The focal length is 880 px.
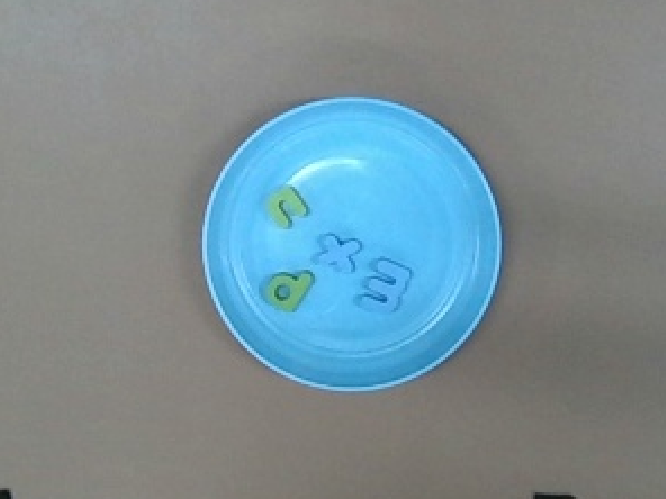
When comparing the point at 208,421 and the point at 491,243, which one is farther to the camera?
the point at 208,421

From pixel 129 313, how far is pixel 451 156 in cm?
25.0

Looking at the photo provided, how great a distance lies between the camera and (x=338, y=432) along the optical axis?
633mm

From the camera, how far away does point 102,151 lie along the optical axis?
23.55 inches

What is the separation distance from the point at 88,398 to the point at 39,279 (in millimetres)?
93

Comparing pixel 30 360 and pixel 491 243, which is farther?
pixel 30 360

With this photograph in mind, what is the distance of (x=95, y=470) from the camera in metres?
0.64

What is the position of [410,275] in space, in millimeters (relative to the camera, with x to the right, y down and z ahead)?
(54, 17, 607)

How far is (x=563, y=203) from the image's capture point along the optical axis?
604mm

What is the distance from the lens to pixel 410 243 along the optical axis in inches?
23.79

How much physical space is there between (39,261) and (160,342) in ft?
0.34

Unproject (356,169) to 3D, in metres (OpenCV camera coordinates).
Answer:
(0.016, -0.055, 0.596)

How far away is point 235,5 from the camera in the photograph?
58.1 centimetres

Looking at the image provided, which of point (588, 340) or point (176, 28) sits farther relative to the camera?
point (588, 340)

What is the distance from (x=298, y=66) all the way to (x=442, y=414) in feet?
0.87

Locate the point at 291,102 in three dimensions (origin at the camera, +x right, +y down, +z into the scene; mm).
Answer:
(-28, -101, 592)

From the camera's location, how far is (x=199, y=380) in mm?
627

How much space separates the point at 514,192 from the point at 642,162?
3.55 inches

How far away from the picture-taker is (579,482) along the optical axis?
0.64m

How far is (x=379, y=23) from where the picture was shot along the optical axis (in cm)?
58.3

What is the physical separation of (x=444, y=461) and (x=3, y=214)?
359 millimetres
